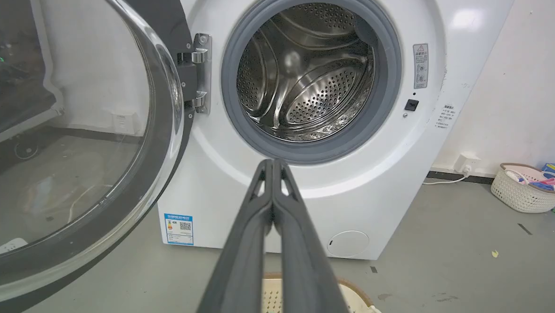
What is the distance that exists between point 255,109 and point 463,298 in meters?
0.86

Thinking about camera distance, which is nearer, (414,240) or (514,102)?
(414,240)

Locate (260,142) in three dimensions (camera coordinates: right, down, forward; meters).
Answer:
(-0.038, -0.028, 0.484)

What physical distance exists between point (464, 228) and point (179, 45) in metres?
1.13

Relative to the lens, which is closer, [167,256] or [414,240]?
[167,256]

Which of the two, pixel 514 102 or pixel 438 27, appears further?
pixel 514 102

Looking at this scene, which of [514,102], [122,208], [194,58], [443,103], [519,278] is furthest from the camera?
[514,102]

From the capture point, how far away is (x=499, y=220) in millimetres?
951

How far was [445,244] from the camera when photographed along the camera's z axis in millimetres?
798

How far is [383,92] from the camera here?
1.437 feet

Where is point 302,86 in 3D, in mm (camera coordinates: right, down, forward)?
(81, -236, 780)

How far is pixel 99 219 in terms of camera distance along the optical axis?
0.28 m

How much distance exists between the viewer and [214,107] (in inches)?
17.38

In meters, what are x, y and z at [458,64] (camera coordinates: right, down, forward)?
(0.319, -0.161, 0.392)

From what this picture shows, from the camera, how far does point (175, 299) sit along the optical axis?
519 millimetres

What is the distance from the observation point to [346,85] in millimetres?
760

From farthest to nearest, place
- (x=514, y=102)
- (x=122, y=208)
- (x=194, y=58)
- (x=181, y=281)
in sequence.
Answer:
1. (x=514, y=102)
2. (x=181, y=281)
3. (x=194, y=58)
4. (x=122, y=208)

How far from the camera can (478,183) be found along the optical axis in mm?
1203

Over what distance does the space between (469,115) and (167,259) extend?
131.5cm

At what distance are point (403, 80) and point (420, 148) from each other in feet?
0.48

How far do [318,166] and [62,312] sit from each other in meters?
0.63

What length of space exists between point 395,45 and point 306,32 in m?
0.36

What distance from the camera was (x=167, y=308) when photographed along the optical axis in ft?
1.64
